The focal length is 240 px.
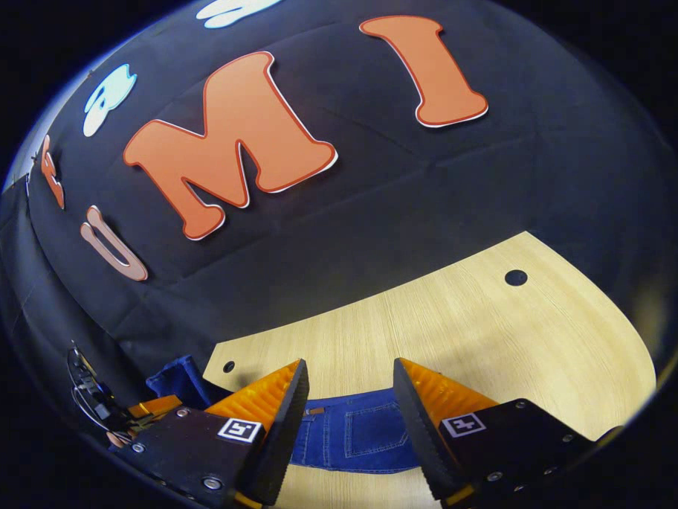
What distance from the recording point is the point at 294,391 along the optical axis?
10.5 cm

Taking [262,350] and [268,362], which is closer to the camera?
[268,362]

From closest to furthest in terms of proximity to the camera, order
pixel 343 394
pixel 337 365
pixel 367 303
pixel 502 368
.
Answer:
pixel 502 368, pixel 343 394, pixel 337 365, pixel 367 303

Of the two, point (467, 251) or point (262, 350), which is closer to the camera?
point (467, 251)

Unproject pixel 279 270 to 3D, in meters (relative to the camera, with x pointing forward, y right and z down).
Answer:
(0.544, -0.139, 0.042)

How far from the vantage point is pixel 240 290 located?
0.581m

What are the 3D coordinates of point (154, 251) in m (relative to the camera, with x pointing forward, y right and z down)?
(0.473, -0.471, -0.012)

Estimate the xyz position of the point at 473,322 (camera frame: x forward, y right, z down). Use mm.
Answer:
(409, 272, 154)

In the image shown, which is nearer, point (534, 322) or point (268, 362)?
point (534, 322)

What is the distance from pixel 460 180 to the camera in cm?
42.3

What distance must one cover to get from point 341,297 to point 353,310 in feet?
0.176

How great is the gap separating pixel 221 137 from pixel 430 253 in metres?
0.534

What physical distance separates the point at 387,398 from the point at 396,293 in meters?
0.322

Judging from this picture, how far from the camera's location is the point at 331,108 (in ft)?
1.056

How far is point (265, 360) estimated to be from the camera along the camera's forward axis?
0.596 meters

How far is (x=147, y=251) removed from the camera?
46.8cm

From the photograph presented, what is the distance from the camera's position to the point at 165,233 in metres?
0.443

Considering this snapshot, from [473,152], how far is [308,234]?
0.392m

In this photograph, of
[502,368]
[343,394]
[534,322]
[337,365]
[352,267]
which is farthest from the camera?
[352,267]

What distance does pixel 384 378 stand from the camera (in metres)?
0.397

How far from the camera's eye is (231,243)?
1.576 ft

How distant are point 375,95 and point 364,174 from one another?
16.8 centimetres

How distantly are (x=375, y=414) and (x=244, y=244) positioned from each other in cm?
46.0
